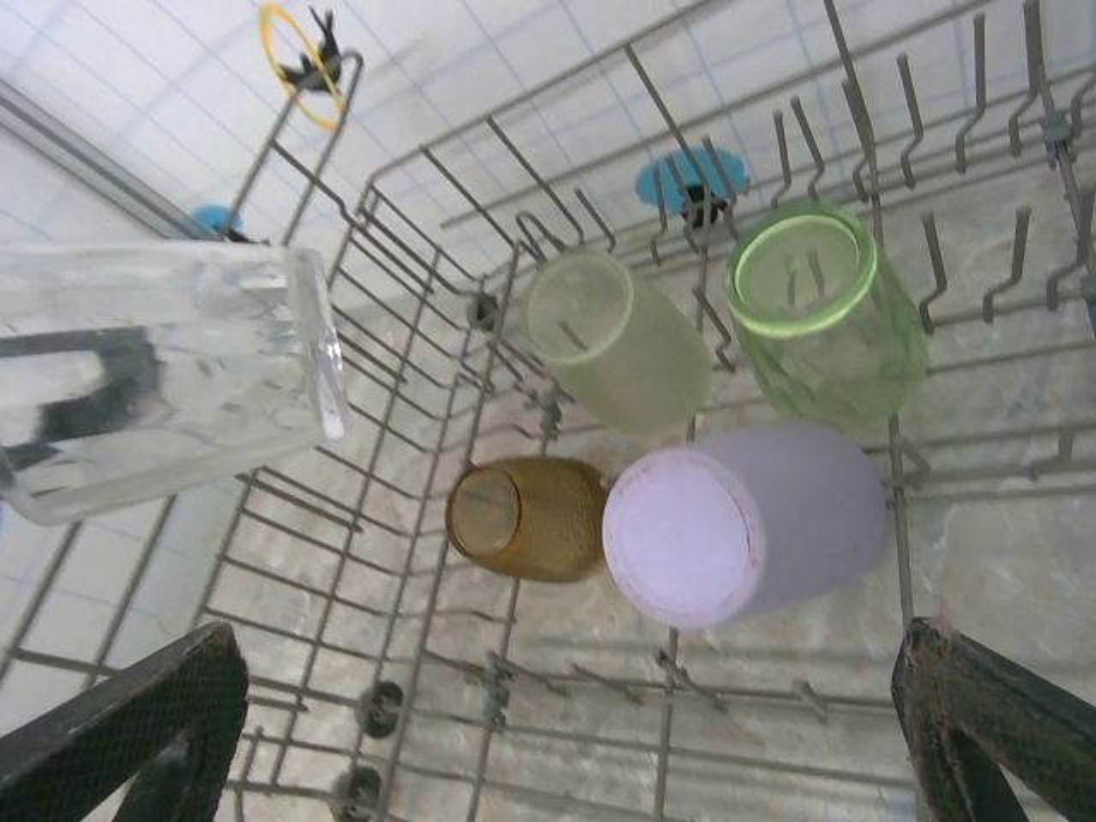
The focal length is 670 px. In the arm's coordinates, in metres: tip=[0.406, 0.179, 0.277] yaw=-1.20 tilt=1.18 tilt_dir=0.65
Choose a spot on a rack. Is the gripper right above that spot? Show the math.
Rack: pixel (542, 702)
Where the gripper would land: (934, 819)
Gap right in the picture ≈ -0.194 m
Gap up in the picture ≈ 0.069 m
Picture right, in the arm's axes = (cos(yaw), sin(yaw)) = (cos(-1.20), sin(-1.20)) = (0.362, -0.932)
Picture up, in the arm's axes = (-sin(yaw), cos(yaw)) = (0.932, 0.362)
Move = gap right × picture right + gap up × picture up = -0.194 × (0.362, -0.932) + 0.069 × (0.932, 0.362) = (-0.006, 0.206) m
New position = tip + move = (0.406, 0.179) + (-0.006, 0.206) = (0.400, 0.385) m
Distance to move = √((-0.006)² + 0.206²) = 0.206 m
Lined up (within 0.02 m)? 0.206 ≥ 0.02, so no
